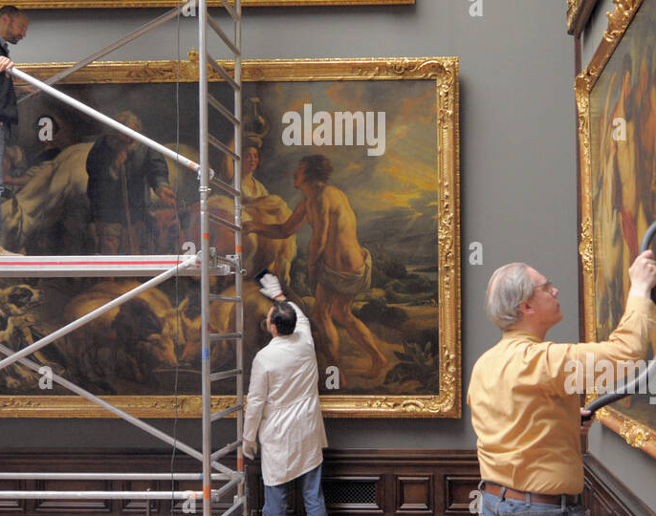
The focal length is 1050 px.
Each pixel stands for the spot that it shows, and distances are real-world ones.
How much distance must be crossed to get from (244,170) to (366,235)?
1069 millimetres

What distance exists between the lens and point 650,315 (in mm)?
3428

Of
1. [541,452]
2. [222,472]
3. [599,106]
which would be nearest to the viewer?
[541,452]

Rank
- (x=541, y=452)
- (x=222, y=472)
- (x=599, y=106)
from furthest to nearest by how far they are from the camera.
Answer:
(x=222, y=472) > (x=599, y=106) > (x=541, y=452)

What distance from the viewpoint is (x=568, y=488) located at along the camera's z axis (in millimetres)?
3510

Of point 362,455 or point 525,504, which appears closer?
point 525,504

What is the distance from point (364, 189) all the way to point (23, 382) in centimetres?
301

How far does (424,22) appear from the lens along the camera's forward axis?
8.04 meters

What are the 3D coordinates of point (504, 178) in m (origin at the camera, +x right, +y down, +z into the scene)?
(1.35, -0.61, 7.98)

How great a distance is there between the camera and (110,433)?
26.8 ft

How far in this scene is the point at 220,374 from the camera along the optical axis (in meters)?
7.33

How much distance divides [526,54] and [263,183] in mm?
2257

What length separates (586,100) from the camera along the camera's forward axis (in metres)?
6.66

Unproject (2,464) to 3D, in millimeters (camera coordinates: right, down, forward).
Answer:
(-2491, 1576, 8188)

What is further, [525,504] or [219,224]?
[219,224]

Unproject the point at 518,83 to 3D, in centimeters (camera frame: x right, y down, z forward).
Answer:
(147, -134, 798)

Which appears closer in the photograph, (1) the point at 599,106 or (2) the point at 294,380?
(1) the point at 599,106

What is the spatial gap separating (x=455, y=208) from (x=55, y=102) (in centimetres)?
320

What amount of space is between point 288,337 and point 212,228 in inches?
37.1

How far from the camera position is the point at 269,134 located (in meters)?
8.05

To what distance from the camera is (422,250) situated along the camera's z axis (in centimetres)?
800

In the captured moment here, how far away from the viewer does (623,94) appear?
4938 millimetres

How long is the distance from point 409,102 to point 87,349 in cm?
311
